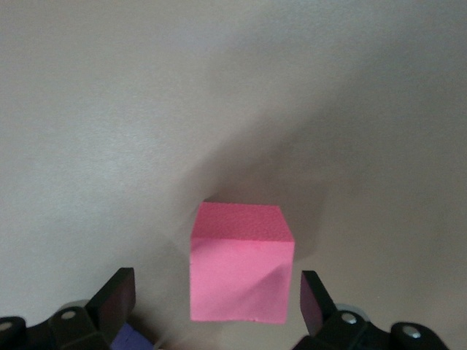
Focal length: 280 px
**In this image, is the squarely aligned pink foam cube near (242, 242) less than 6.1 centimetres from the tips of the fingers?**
yep

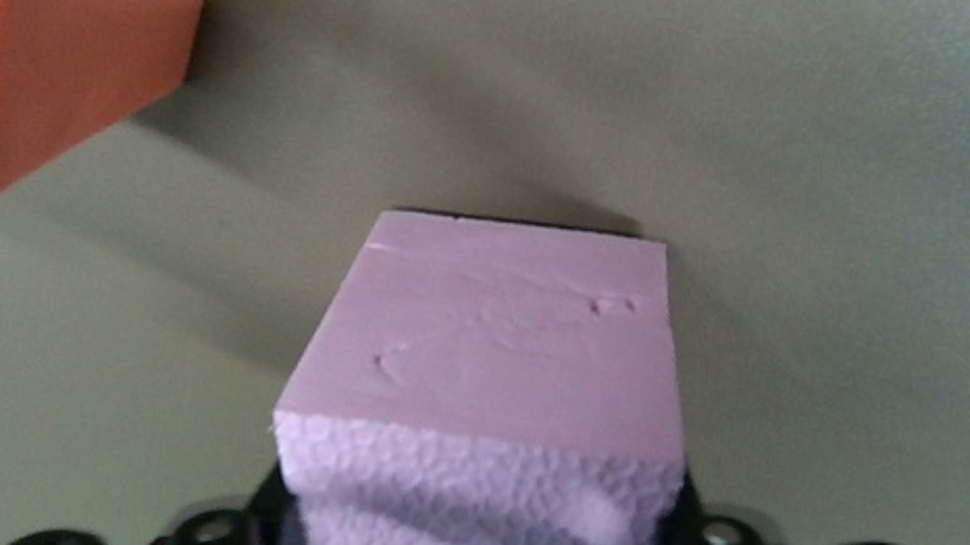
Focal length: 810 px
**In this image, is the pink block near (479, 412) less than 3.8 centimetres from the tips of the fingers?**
nope

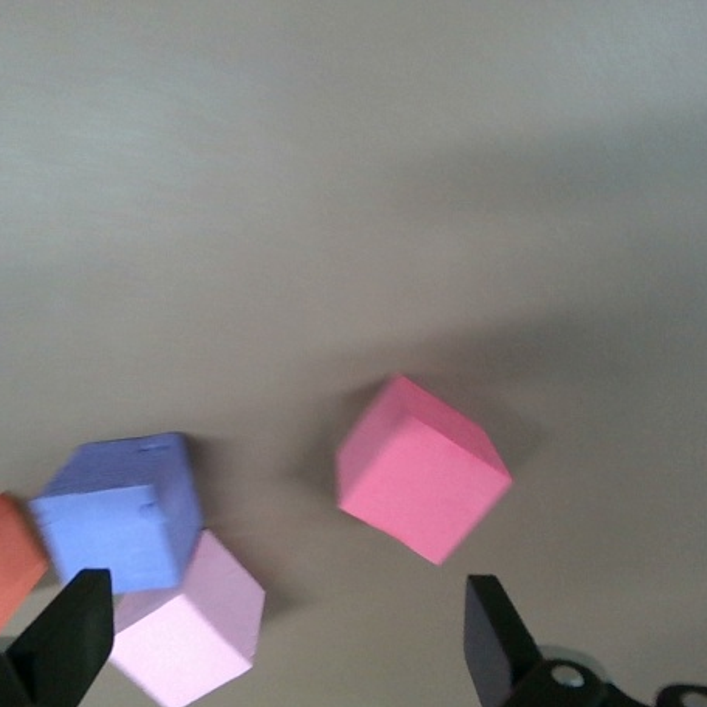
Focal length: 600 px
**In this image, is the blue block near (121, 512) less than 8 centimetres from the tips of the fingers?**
nope

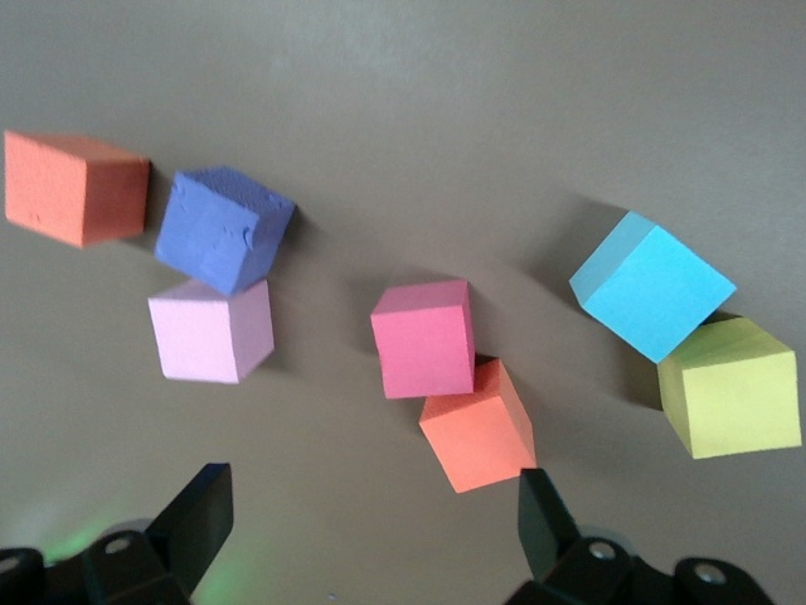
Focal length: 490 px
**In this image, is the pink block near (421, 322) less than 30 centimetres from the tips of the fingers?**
yep

